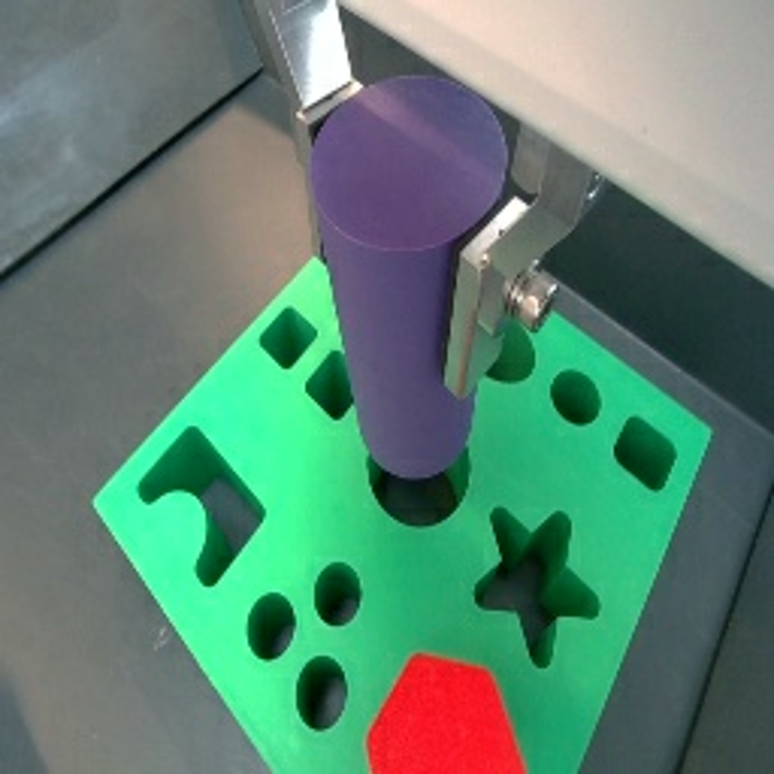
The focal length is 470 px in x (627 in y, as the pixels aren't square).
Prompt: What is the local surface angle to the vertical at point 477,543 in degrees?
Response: About 89°.

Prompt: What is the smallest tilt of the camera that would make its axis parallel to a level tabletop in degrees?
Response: About 58°.

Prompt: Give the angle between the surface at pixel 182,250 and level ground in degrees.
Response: About 0°.

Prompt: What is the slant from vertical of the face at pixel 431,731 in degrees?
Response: About 88°.

